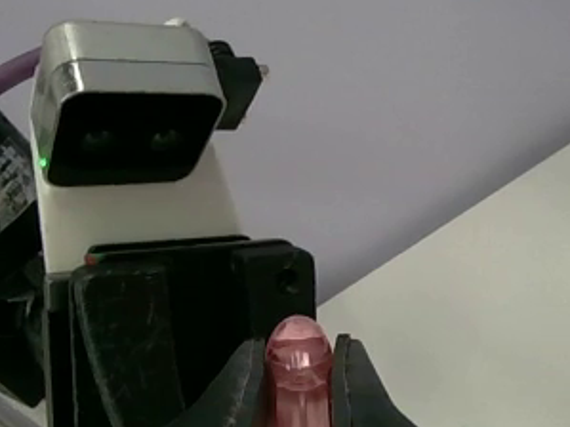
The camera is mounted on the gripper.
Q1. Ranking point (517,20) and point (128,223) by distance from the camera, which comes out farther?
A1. point (517,20)

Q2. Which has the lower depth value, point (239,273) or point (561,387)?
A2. point (239,273)

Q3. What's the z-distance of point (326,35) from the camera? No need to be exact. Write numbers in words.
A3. seventy-two centimetres

